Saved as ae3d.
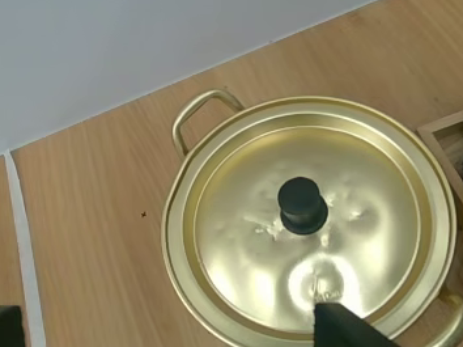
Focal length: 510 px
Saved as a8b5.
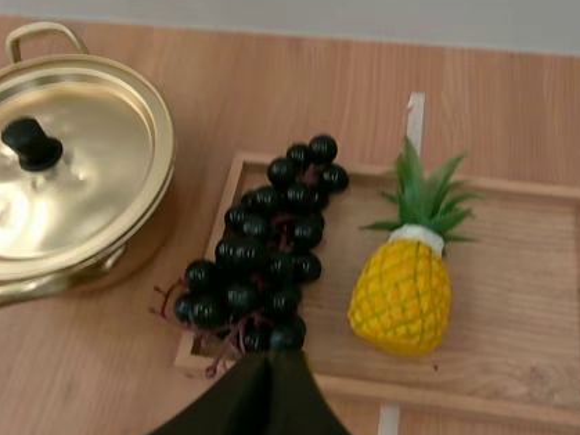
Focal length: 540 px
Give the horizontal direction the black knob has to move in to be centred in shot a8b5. Right.
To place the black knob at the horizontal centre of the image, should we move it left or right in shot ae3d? Left.
